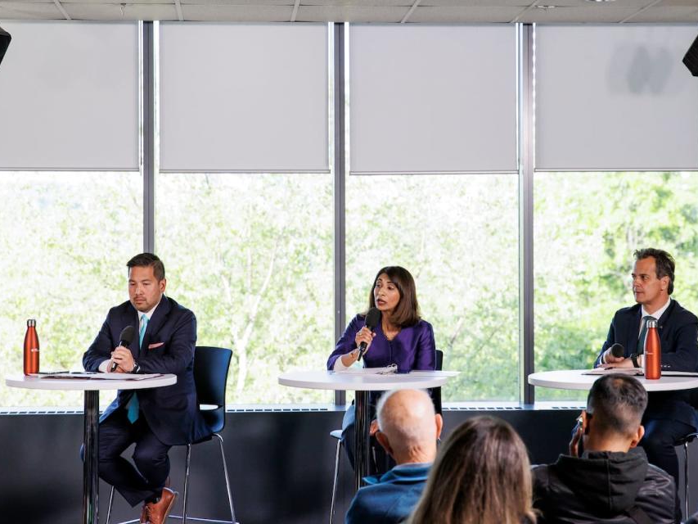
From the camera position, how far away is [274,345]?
10.7 meters

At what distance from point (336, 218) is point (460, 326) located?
1034 mm

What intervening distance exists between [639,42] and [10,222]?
4142 mm

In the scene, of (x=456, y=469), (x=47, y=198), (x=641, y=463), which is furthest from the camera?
(x=47, y=198)

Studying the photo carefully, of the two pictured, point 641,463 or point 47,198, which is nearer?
point 641,463

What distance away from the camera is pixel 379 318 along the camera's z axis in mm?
8593

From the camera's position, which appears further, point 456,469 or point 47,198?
point 47,198

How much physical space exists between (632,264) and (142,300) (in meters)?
3.52

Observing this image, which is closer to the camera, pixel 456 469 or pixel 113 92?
pixel 456 469

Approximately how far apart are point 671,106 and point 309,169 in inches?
93.5

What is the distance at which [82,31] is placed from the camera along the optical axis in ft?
35.1

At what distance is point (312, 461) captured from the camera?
1054cm

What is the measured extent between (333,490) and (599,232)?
2446 millimetres

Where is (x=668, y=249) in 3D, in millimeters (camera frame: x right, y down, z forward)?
(2061, -82, 11080)

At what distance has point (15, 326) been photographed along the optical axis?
10539 millimetres

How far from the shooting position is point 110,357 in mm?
8715

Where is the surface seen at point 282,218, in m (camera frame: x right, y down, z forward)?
(-0.41, -0.27, 10.76)

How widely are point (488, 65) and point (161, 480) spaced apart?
375cm

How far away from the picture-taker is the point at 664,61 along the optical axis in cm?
1105

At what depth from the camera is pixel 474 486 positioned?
3101 mm

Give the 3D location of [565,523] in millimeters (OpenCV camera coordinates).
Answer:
(557, 672, 4412)

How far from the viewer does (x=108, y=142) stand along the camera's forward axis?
10.7 m

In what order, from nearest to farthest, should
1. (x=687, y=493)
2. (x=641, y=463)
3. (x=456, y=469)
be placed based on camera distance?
(x=456, y=469), (x=641, y=463), (x=687, y=493)
